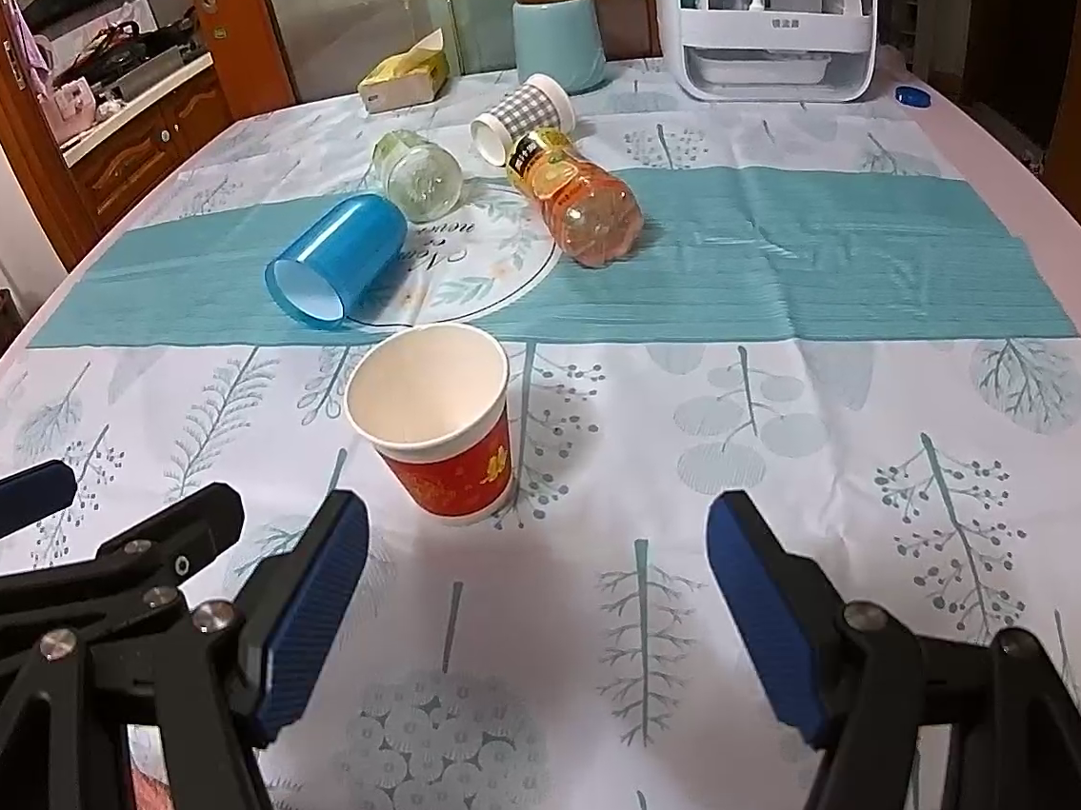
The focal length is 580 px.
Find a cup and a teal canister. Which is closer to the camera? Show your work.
Cup: pixel (427, 395), depth ~ 25.6 cm
Teal canister: pixel (559, 43), depth ~ 63.2 cm
Compare the depths: 25.6 < 63.2
Closer to the camera: cup
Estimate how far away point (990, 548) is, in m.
0.206
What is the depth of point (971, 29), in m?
2.103
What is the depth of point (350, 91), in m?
0.886
